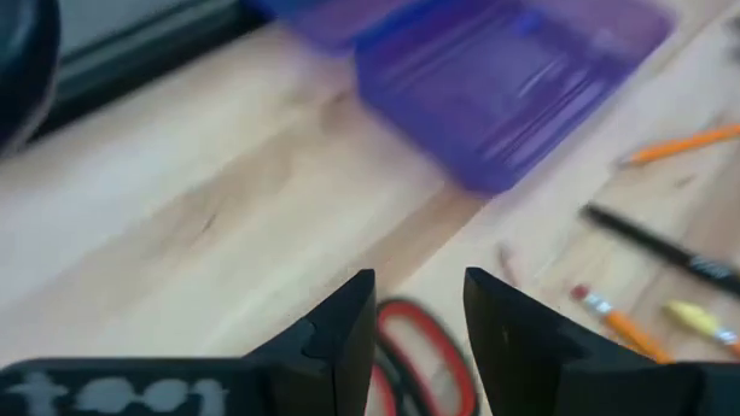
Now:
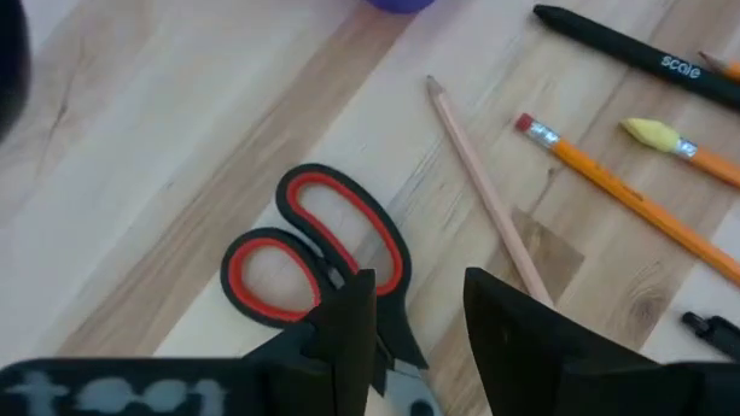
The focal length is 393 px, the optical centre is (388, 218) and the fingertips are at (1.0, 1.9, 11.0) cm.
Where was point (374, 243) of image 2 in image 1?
[446, 376]
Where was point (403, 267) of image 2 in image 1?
[472, 403]
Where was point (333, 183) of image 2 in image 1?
[415, 315]
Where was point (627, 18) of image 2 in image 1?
[661, 222]
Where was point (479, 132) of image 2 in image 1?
[542, 293]
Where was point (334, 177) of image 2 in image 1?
[416, 311]
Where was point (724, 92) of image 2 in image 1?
out of view
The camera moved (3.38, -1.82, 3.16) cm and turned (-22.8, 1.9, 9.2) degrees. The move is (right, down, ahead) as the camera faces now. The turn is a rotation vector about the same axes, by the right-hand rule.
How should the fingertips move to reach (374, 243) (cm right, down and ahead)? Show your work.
Match in image 1: (446, 376)
Lens distortion: small
Without the rotation = (446, 376) rotated by (22.8, -1.9, -9.2) degrees = (440, 203)
Disparity in x = 440 - 374 = 66 px
Pixels from centre = 440 - 388 = 52 px
Depth = (focal length * move right - pixels from centre * move ahead) / disparity = (393 * 3.38 - 52 * 3.16) / 66 = (1328.34 - 164.32) / 66 = 1164.02 / 66 = 17.6 cm
Right of the camera = (x - centre x) * depth / focal length = (374 - 388) * 17.6 / 393 = -0.6 cm
Down from the camera = (y - centre y) * depth / focal length = (243 - 218) * 17.6 / 393 = 1.1 cm
From the fingertips = (right, down, depth) - fingertips = (-0.6, 1.1, 17.6) - (1.0, 1.9, 11.0) = (-1.6, -0.8, 6.6) cm
Between the fingers? no
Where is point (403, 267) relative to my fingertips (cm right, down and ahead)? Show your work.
Match in image 1: (472, 403)
Lens distortion: small
Without the rotation = (472, 403) rotated by (22.8, -1.9, -9.2) degrees = (465, 222)
Disparity in x = 465 - 403 = 62 px
Pixels from centre = 465 - 388 = 77 px
Depth = (focal length * move right - pixels from centre * move ahead) / disparity = (393 * 3.38 - 77 * 3.16) / 62 = (1328.34 - 243.32) / 62 = 1085.02 / 62 = 17.5 cm
Right of the camera = (x - centre x) * depth / focal length = (403 - 388) * 17.5 / 393 = 0.7 cm
Down from the camera = (y - centre y) * depth / focal length = (267 - 218) * 17.5 / 393 = 2.2 cm
From the fingertips = (right, down, depth) - fingertips = (0.7, 2.2, 17.5) - (1.0, 1.9, 11.0) = (-0.3, 0.3, 6.5) cm
Between the fingers? no
